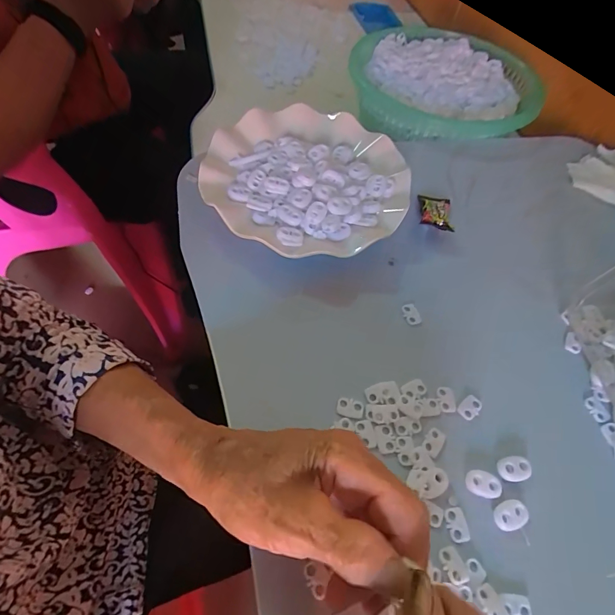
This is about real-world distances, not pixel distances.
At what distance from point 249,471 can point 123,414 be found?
0.101m

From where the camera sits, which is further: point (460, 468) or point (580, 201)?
point (580, 201)

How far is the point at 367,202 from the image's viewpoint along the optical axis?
1.093 ft

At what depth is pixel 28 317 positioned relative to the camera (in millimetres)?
270

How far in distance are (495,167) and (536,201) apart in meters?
0.068

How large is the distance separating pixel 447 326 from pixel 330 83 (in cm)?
45.1

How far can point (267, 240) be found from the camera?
0.298 m

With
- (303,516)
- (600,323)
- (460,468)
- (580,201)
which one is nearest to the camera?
(303,516)

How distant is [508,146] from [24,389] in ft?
1.672

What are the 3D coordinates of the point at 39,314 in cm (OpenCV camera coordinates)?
(-19.6, 0.5, 27.7)

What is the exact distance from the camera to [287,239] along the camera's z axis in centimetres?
30.3

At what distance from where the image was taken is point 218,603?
2.157 ft

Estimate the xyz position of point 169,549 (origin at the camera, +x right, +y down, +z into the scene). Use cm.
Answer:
(-16.0, 28.0, 43.9)

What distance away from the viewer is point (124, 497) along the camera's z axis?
34.9cm

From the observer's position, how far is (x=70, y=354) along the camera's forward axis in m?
0.256

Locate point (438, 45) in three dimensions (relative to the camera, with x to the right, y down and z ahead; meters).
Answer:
(0.170, -0.339, 0.491)

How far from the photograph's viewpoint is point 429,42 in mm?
498

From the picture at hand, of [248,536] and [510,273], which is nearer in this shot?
[248,536]

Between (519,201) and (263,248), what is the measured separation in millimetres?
264

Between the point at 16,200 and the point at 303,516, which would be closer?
the point at 303,516

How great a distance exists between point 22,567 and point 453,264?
36.8 cm

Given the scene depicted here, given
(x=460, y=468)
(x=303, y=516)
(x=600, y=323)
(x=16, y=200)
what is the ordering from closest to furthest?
(x=303, y=516) < (x=460, y=468) < (x=600, y=323) < (x=16, y=200)

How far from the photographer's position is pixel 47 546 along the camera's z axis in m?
0.237
